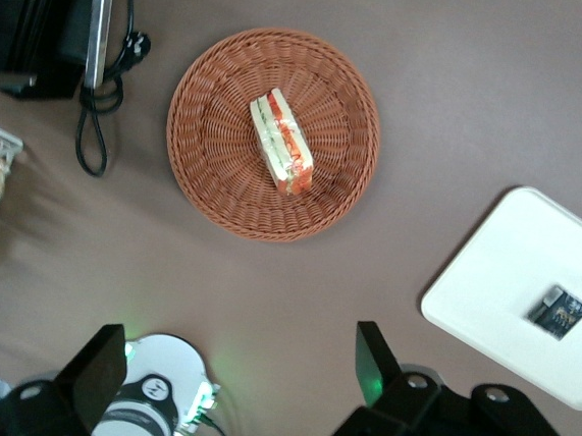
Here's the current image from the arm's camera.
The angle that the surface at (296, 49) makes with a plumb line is 34°.
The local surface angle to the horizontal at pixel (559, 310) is 6°.
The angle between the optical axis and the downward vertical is 19°.
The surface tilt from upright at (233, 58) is 31°.
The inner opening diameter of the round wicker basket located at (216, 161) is 0.274 m.
